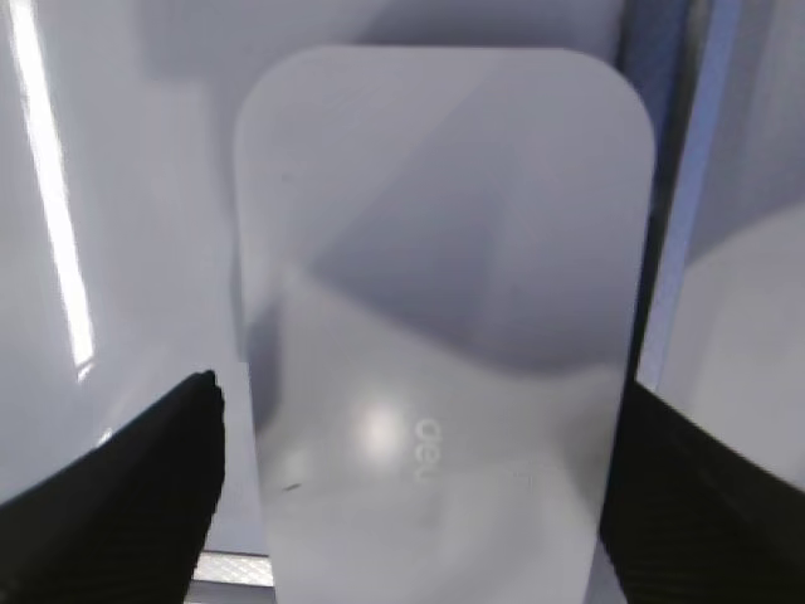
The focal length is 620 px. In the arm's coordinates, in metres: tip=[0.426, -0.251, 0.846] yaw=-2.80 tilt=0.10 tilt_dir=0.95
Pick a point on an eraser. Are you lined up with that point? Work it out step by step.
Eraser: pixel (440, 316)
Going straight down, the gripper lands at: (399, 408)
Gap right in the picture ~ 0.007 m
Gap up in the picture ~ 0.029 m
Picture right, in the arm's axes = (cos(yaw), sin(yaw)) = (cos(-2.80), sin(-2.80)) = (-0.942, -0.335)
Picture up, in the arm's axes = (-sin(yaw), cos(yaw)) = (0.335, -0.942)
Move = gap right * picture right + gap up * picture up = 0.007 * (-0.942, -0.335) + 0.029 * (0.335, -0.942) = (0.003, -0.030) m
Target = tip + move = (0.426, -0.251) + (0.003, -0.030) = (0.429, -0.281) m
Distance to move = sqrt(0.003**2 + (-0.030)**2) = 0.030 m
Lined up (within 0.02 m)? 0.030 >= 0.02, so no
